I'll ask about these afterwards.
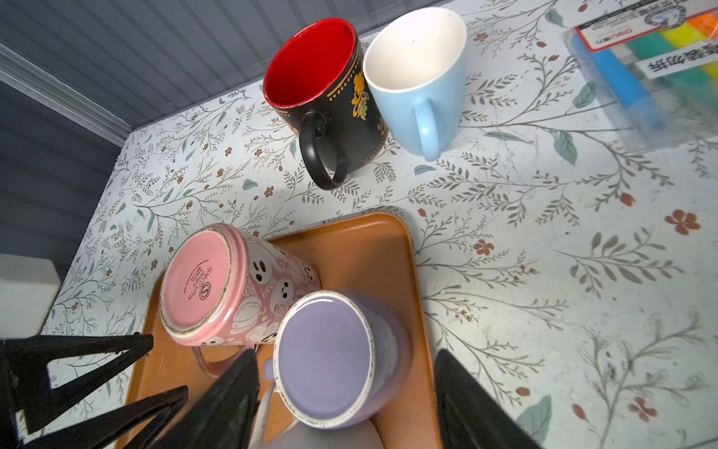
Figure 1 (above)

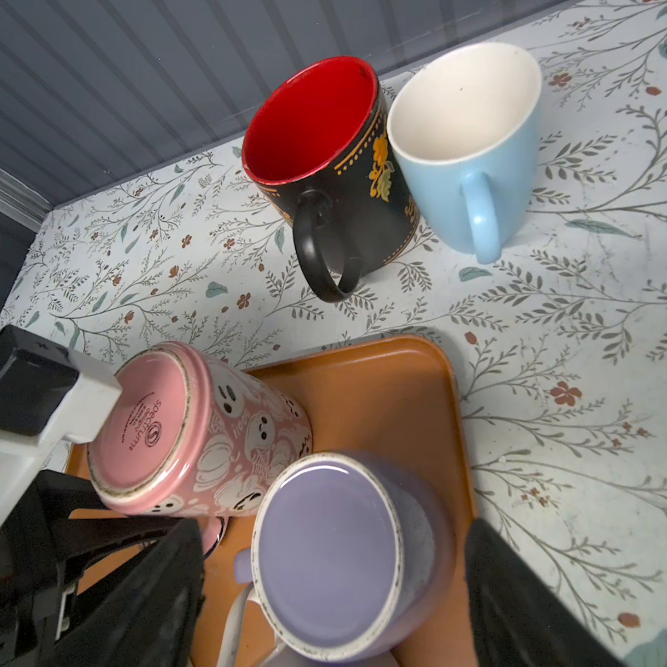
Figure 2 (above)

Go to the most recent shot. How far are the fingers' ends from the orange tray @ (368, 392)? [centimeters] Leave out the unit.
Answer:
18.2
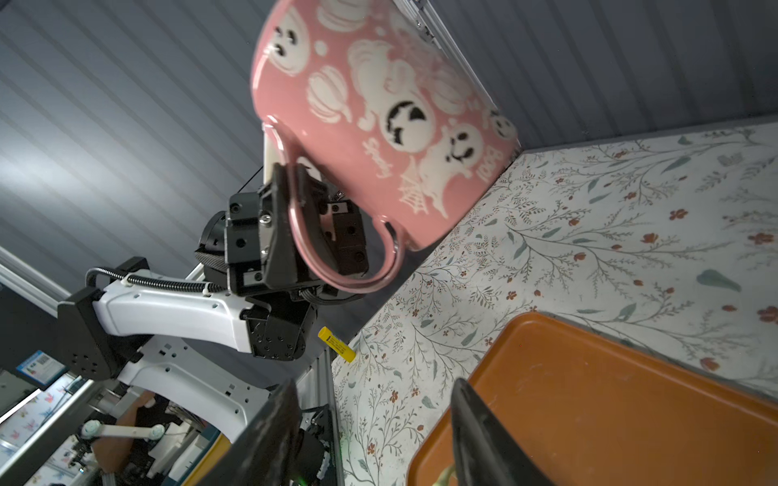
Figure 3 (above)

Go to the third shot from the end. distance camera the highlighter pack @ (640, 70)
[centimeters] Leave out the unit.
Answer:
20.6
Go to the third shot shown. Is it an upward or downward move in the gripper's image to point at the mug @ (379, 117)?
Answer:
up
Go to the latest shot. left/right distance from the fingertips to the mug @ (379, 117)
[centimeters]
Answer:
0.3 to the right
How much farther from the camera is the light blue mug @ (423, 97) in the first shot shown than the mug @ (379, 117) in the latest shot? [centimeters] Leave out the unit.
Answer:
7.6
